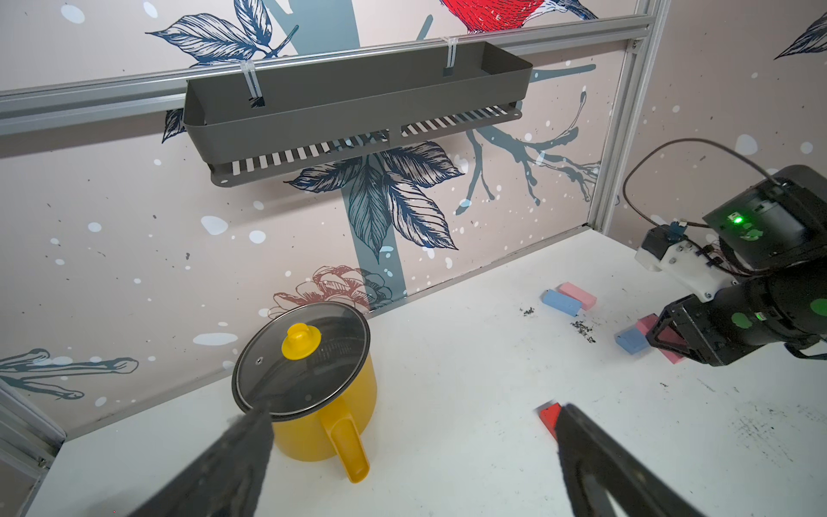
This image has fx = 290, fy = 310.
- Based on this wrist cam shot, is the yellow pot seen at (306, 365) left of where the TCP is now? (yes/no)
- Yes.
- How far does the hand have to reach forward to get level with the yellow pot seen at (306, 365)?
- Approximately 19.3 centimetres.
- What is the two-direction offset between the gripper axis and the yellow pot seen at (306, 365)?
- 12.7 centimetres left, 18.3 centimetres down.
